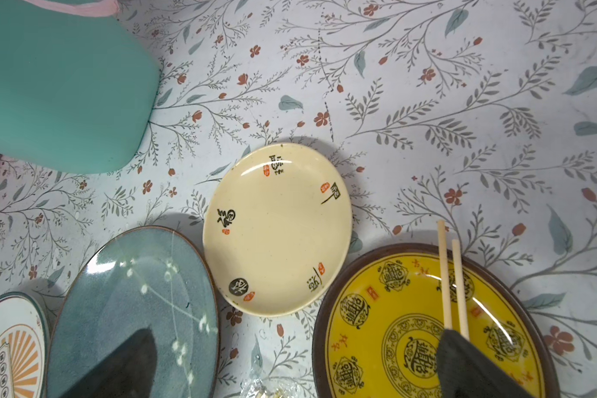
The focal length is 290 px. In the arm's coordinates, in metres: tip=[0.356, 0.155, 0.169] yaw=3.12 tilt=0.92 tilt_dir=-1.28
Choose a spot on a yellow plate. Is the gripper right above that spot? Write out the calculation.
Yellow plate: pixel (358, 333)
Where the gripper would land: (371, 329)
Gap right in the picture ≈ -0.011 m
Gap up in the picture ≈ -0.002 m
Picture right, in the arm's axes = (cos(yaw), sin(yaw)) = (cos(3.12), sin(3.12)) = (-1.000, 0.022)
Picture up, in the arm's axes = (-sin(yaw), cos(yaw)) = (-0.022, -1.000)
Move = gap right × picture right + gap up × picture up = -0.011 × (-1.000, 0.022) + (-0.002) × (-0.022, -1.000) = (0.011, 0.002) m
Target = tip + move = (0.356, 0.155) + (0.011, 0.002) = (0.367, 0.157) m
Length of the move = √(0.011² + 0.002²) = 0.011 m
Lined up (within 0.02 m)? 0.011 < 0.02, so yes
